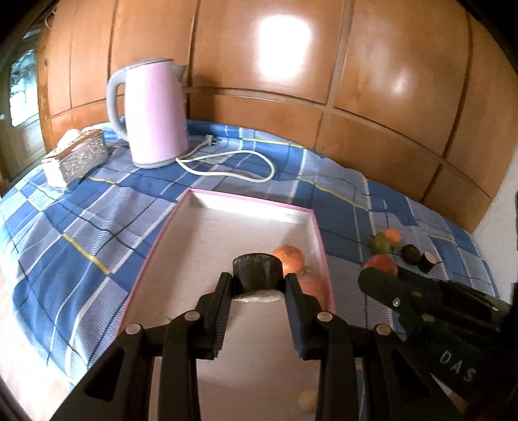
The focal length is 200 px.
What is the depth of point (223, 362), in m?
0.142
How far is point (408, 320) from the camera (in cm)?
6.6
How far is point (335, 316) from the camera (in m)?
0.076
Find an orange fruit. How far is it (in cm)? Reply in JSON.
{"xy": [292, 257], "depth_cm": 20.5}
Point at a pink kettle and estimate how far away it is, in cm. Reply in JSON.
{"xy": [155, 130], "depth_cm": 33.4}
